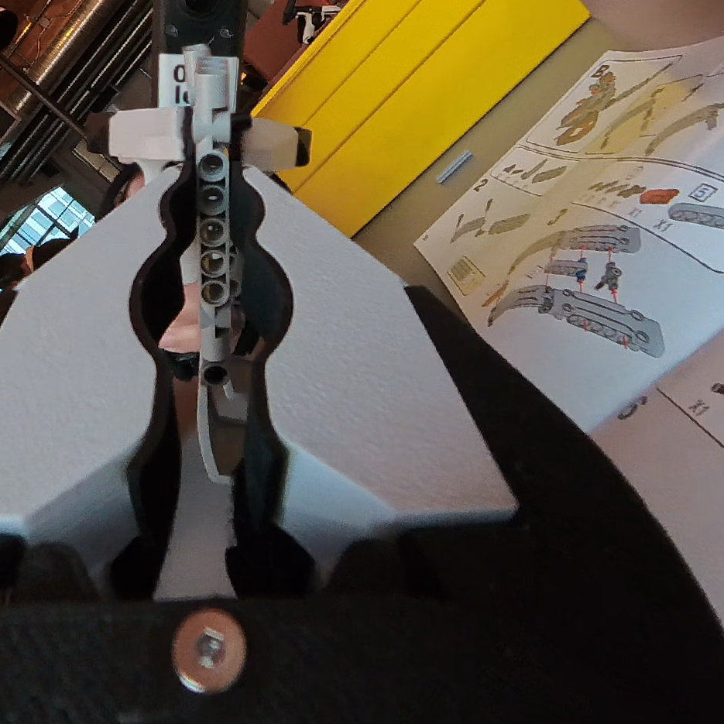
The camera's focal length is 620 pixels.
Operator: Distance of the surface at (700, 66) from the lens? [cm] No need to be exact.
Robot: approx. 22 cm
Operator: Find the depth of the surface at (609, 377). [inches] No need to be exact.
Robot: approx. 6 in
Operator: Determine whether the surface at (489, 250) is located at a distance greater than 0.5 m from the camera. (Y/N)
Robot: N
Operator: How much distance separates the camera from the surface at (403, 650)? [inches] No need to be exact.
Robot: approx. 2 in
